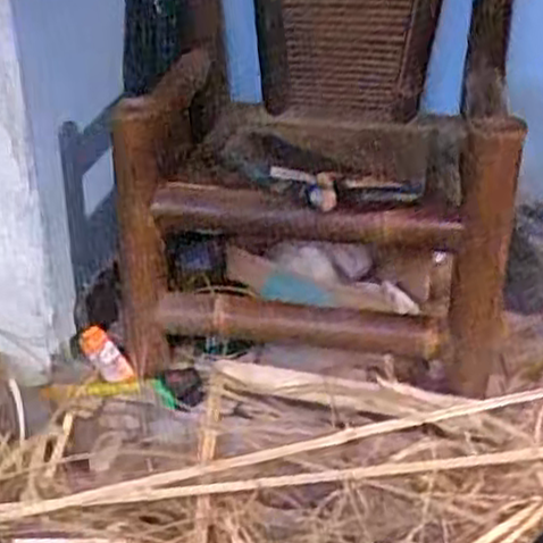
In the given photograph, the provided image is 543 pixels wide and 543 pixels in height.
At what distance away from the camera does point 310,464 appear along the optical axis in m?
1.20

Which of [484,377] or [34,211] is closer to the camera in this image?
[34,211]

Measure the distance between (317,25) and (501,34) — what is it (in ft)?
1.25

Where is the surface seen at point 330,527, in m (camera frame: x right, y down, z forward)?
(0.077, 0.340, 1.146)

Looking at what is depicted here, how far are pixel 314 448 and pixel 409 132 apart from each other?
2.189 feet

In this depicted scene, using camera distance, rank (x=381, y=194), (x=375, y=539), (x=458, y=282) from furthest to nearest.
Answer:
(x=458, y=282) > (x=381, y=194) > (x=375, y=539)

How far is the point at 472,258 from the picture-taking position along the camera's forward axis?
154.1 centimetres

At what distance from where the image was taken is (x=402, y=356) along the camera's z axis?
1.40 metres

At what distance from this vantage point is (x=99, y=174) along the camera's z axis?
4.611 ft

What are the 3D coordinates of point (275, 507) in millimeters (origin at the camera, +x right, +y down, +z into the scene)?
(5, 320, 1173)

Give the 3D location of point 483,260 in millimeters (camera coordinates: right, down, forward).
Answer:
(376, -19, 1544)

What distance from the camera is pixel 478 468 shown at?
3.878 ft

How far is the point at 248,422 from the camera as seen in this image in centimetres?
132.2

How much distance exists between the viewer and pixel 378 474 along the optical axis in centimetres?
117.9

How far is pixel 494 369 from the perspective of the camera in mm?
1456

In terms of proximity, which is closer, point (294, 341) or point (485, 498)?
point (485, 498)

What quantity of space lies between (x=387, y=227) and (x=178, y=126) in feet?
1.28

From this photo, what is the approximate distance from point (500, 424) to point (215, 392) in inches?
17.42

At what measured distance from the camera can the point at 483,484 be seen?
1151 millimetres

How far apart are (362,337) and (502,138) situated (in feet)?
1.45

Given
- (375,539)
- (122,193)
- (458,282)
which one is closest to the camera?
(375,539)

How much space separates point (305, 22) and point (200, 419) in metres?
0.64

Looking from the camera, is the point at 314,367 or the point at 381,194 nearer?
the point at 381,194
